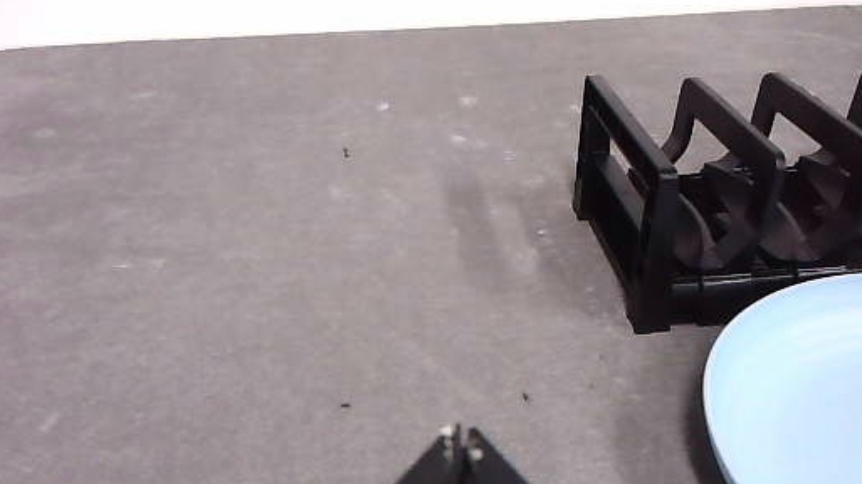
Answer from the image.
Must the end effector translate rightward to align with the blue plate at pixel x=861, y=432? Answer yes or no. yes
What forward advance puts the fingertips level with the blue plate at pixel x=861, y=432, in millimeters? 140
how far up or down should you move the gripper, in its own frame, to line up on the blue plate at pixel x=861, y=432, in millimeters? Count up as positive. -77
